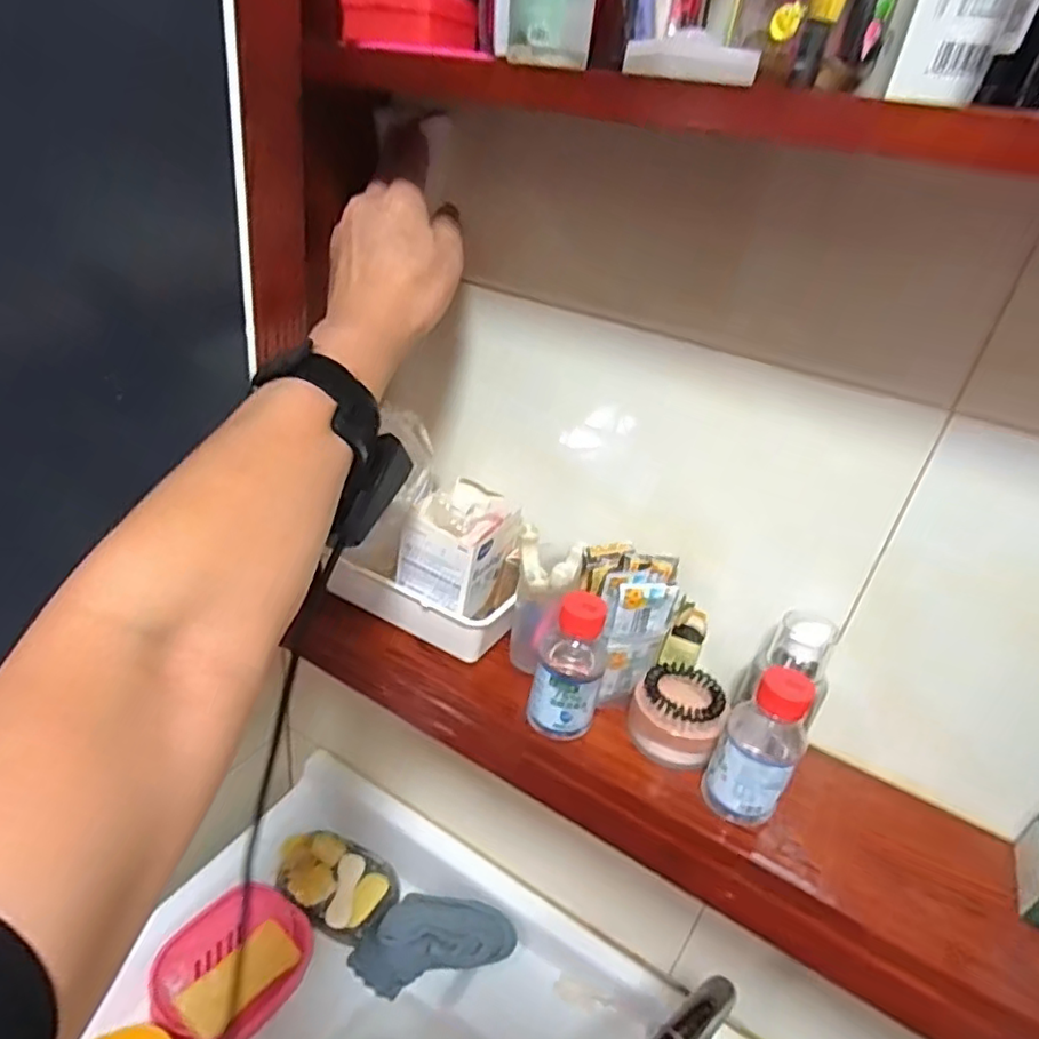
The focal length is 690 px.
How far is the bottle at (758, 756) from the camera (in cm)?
41.6
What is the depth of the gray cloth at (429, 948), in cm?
72.6
